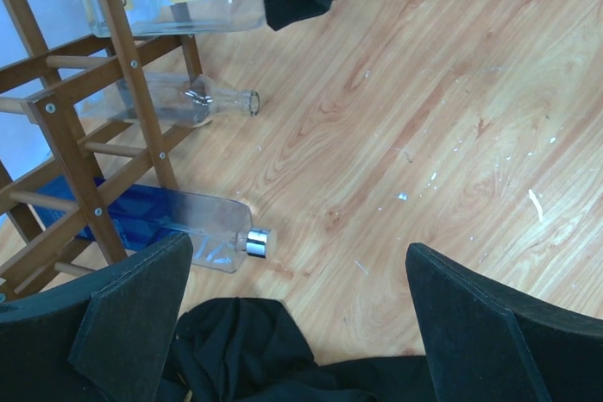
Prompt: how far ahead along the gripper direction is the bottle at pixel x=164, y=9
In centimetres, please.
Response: 29.1 centimetres

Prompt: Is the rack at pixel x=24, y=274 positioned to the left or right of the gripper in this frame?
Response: Left

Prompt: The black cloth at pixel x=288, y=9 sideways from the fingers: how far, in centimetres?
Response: Left 1.3 centimetres

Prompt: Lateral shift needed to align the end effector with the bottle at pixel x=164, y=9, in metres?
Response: Left 0.137 metres

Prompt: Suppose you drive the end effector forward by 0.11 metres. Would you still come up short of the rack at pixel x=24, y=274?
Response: No

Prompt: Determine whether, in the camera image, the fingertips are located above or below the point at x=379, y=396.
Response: Above

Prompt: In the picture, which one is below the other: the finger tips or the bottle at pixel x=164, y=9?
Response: The finger tips

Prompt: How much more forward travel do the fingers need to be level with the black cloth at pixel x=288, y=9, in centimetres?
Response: 24.1 centimetres

